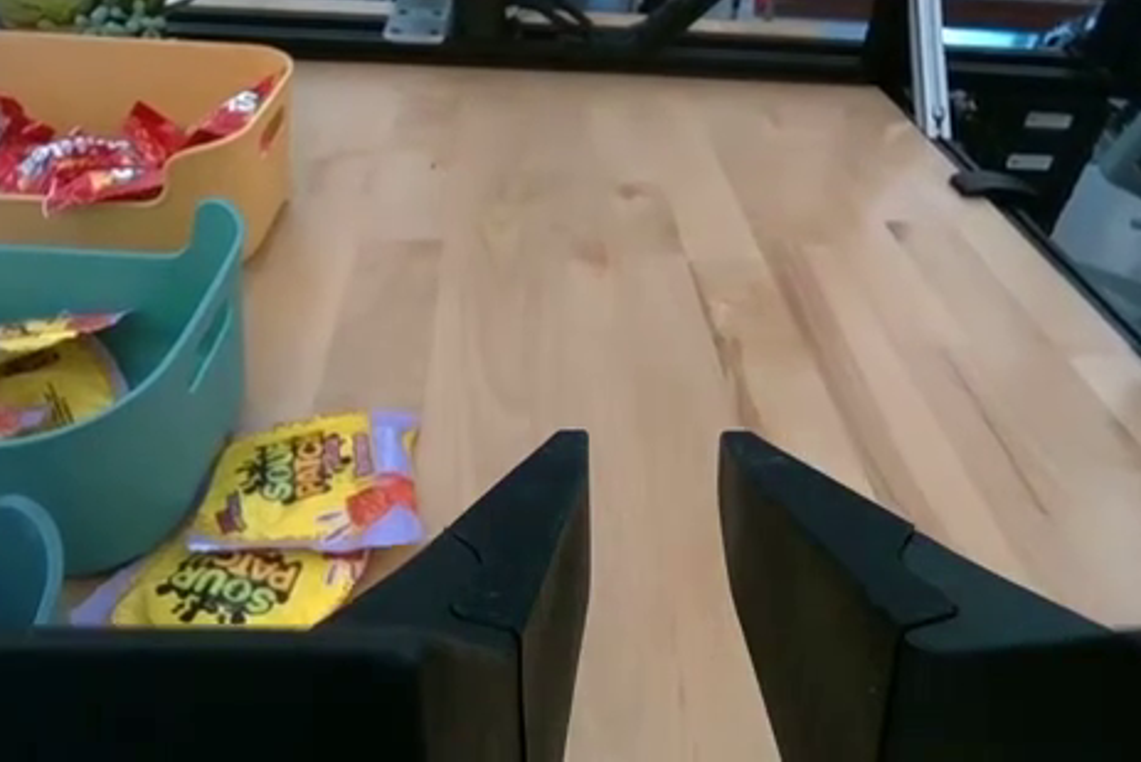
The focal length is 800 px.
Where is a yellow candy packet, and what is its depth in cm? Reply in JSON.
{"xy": [247, 588], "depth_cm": 25.8}
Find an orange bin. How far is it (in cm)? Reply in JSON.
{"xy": [77, 80], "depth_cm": 46.2}
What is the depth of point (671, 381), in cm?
38.0
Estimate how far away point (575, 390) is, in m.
0.368
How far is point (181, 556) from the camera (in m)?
0.266
